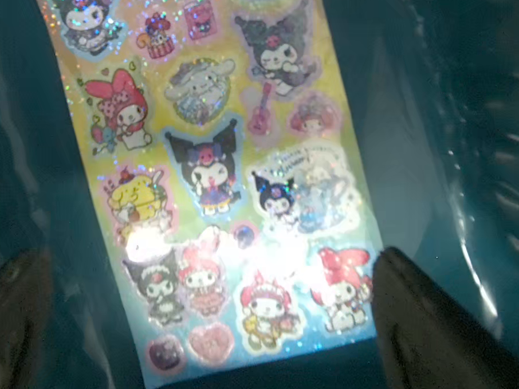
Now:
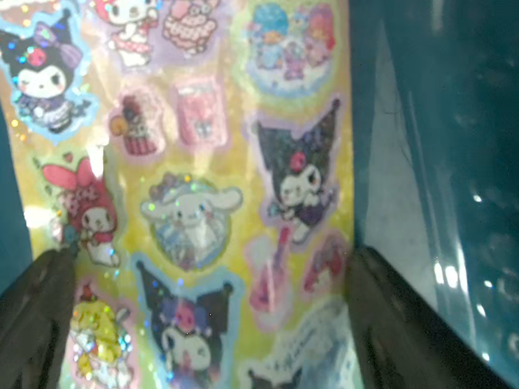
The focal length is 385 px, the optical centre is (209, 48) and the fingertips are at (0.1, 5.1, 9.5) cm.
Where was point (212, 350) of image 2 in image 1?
[228, 167]
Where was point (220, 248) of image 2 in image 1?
[225, 99]
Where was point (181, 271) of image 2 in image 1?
[200, 126]
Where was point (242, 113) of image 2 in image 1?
[228, 13]
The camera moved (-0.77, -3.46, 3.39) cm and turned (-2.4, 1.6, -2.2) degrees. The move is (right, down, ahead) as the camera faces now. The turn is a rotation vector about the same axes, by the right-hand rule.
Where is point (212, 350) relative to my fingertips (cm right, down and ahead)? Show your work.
Match in image 1: (228, 167)
Lens distortion: small
With the camera's turn undone = (228, 167) rotated by (2.4, -1.6, 2.2) degrees = (213, 150)
Parallax in y = 150 - 350 = -200 px
Pixels from centre = 150 - 48 = 102 px
Depth = (focal length · move down - pixels from centre · move ahead) / parallax = (385 · (-3.46) - 102 · 3.39) / (-200) = (-1332.1 - 345.78) / (-200) = -1677.88 / (-200) = 8.4 cm
Right of the camera ≈ 0.1 cm
Down from the camera ≈ 6.2 cm
Offset = (right, down, depth) - fingertips = (0.1, 6.2, 8.4) - (0.1, 5.1, 9.5) = (0.0, 1.1, -1.1) cm
Is that point where the fingertips would close? yes
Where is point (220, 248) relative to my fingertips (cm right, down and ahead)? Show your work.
Match in image 1: (225, 99)
Lens distortion: small
With the camera's turn undone = (225, 99) rotated by (2.4, -1.6, 2.2) degrees = (213, 83)
Parallax in y = 83 - 248 = -165 px
Pixels from centre = 83 - 48 = 35 px
Depth = (focal length · move down - pixels from centre · move ahead) / parallax = (385 · (-3.46) - 35 · 3.39) / (-165) = (-1332.1 - 118.65) / (-165) = -1450.75 / (-165) = 8.8 cm
Right of the camera ≈ 0.3 cm
Down from the camera ≈ 4.3 cm
Offset = (right, down, depth) - fingertips = (0.3, 4.3, 8.8) - (0.1, 5.1, 9.5) = (0.2, -0.8, -0.7) cm
Is that point where the fingertips would close? maybe
